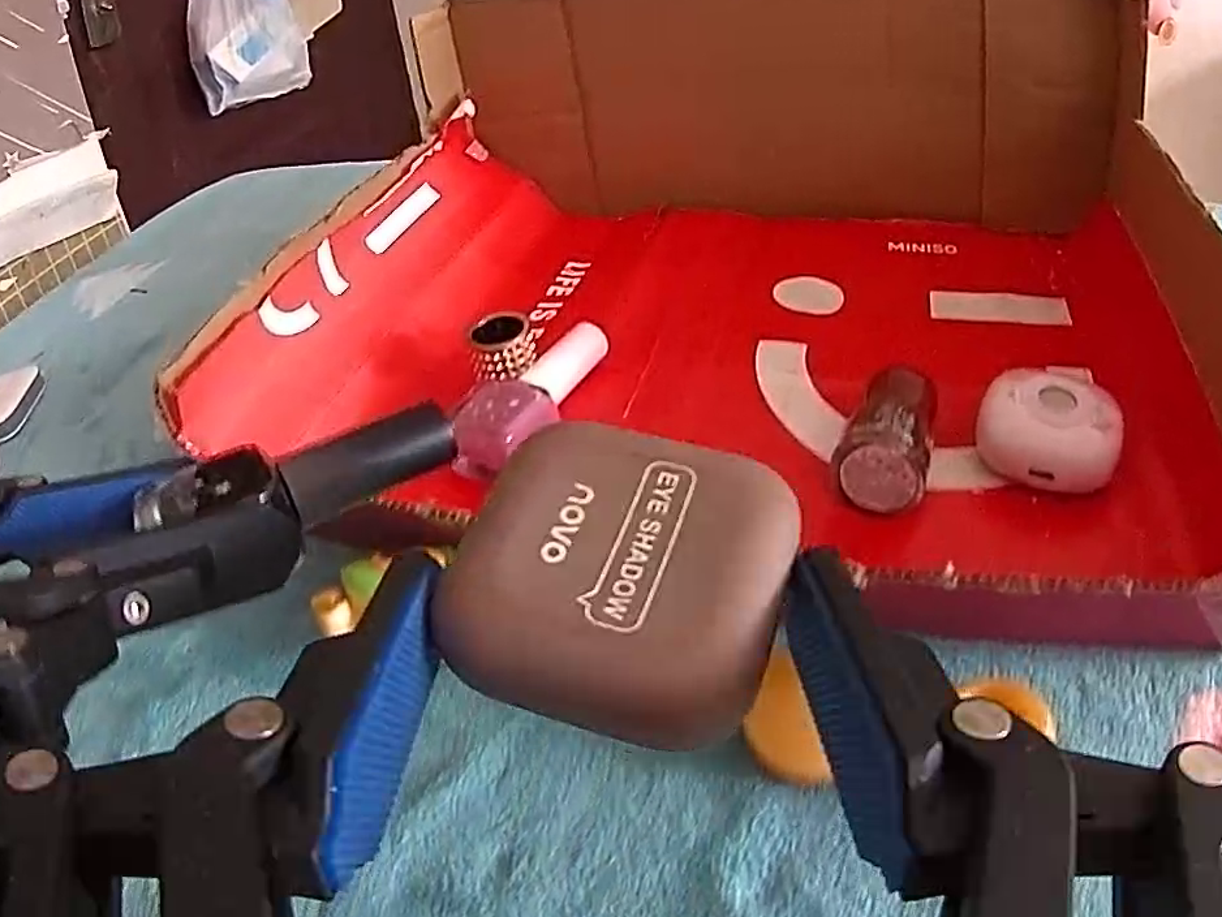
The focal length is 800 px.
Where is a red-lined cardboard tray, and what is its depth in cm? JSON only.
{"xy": [701, 209], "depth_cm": 43.0}
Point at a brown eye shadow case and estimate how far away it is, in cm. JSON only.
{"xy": [614, 585], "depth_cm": 10.4}
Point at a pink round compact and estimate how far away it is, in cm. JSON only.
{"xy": [1049, 433], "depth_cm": 22.5}
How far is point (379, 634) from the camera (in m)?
0.09
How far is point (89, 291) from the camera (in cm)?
50.4
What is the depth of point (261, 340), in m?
0.30
